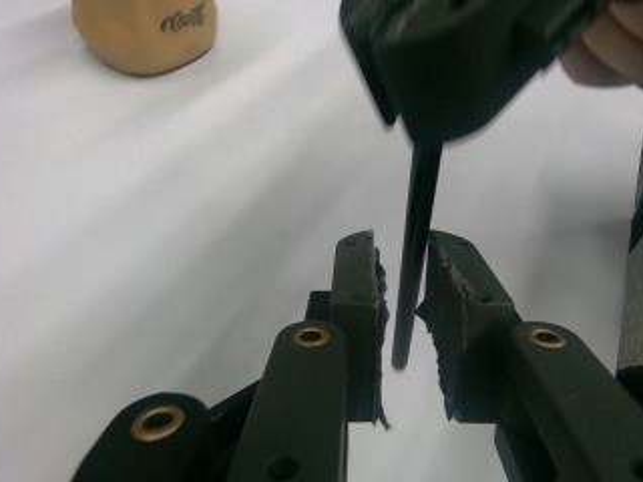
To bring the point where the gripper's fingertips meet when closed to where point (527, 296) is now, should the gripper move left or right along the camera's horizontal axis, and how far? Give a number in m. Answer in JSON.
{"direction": "right", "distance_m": 0.090}

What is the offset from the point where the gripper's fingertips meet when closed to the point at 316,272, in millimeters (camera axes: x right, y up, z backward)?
(-23, -9, -108)

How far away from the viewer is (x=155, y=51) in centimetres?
26.8

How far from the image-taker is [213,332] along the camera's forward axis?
7.65 inches

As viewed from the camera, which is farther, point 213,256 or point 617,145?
point 617,145

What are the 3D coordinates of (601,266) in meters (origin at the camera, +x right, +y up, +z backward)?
(0.168, -0.015, -0.245)

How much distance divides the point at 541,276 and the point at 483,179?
0.075 metres

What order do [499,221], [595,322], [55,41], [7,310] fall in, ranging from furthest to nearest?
1. [55,41]
2. [499,221]
3. [595,322]
4. [7,310]

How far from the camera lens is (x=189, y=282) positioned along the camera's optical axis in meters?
0.207

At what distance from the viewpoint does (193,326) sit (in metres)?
0.195

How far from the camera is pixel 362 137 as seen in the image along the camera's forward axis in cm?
28.4

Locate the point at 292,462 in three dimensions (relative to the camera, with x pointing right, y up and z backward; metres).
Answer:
(-0.003, -0.026, -0.051)

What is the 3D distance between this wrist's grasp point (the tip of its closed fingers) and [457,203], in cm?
16.4

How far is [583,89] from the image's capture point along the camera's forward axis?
0.369m

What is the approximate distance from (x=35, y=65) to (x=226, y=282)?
19.8 centimetres

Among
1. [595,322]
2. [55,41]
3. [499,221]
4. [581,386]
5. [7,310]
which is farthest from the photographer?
[55,41]

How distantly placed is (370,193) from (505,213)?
0.280ft

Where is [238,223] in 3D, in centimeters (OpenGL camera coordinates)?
(-4.3, 0.9, -23.1)

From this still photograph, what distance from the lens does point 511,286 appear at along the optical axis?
0.747 ft

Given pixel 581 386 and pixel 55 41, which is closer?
pixel 581 386

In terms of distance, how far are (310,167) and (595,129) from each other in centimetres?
24.1

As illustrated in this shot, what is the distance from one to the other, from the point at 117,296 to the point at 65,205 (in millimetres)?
60

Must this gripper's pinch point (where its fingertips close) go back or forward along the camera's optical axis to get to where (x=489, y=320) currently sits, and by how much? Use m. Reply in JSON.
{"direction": "back", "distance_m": 0.035}

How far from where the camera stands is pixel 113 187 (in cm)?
23.5

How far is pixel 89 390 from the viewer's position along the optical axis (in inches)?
6.90

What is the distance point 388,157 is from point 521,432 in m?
0.225

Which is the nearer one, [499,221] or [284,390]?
[284,390]
